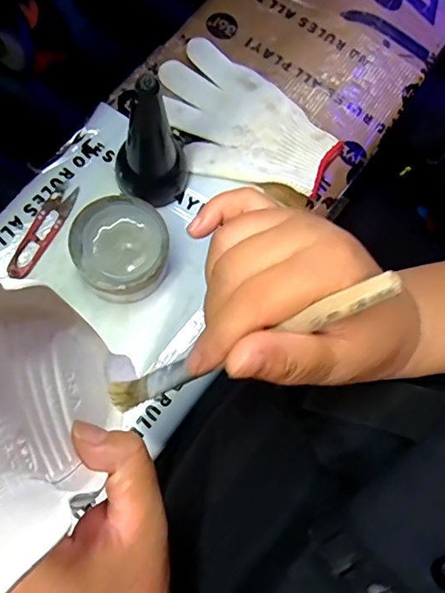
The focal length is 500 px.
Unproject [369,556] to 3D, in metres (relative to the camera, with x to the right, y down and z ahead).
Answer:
(0.052, 0.093, 0.181)

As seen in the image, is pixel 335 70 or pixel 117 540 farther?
pixel 335 70

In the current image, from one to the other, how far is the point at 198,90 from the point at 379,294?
1.287 ft

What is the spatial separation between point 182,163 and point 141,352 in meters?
0.184

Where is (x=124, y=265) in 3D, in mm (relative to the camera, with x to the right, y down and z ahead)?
(-85, -27, 427)

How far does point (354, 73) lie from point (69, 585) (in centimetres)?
55.1

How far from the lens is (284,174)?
491 mm

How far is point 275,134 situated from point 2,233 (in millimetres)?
284

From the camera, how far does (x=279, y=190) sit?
496mm

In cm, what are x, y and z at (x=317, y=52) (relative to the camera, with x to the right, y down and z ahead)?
(10.6, -27.2, 55.0)

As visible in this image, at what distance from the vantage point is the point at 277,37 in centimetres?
54.2

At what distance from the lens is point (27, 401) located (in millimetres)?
187

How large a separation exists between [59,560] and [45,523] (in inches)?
2.75

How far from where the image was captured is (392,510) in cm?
19.4

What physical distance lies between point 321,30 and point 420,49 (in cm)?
12.2

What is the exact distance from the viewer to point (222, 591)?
10.44 inches

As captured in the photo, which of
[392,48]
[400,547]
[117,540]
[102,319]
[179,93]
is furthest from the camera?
[392,48]

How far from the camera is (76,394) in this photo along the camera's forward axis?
0.760ft

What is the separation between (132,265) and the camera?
42.7 cm

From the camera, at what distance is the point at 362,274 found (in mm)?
210

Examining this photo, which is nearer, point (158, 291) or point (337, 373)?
point (337, 373)

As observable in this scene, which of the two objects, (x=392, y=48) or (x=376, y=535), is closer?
(x=376, y=535)

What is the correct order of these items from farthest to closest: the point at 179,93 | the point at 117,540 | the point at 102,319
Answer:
1. the point at 179,93
2. the point at 102,319
3. the point at 117,540
